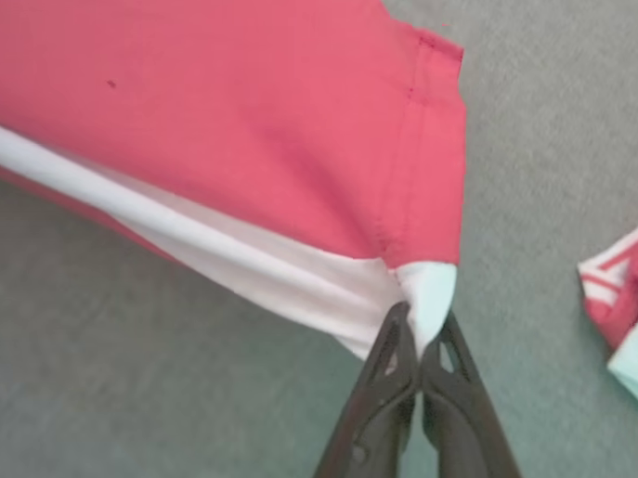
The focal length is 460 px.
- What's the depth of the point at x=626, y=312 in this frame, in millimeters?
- about 143 millimeters
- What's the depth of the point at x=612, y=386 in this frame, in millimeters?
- about 147 millimeters
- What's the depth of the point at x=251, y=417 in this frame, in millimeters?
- about 146 millimeters
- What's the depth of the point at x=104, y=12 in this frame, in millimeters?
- about 175 millimeters
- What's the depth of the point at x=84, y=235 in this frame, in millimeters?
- about 167 millimeters
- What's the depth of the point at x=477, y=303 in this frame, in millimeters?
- about 158 millimeters
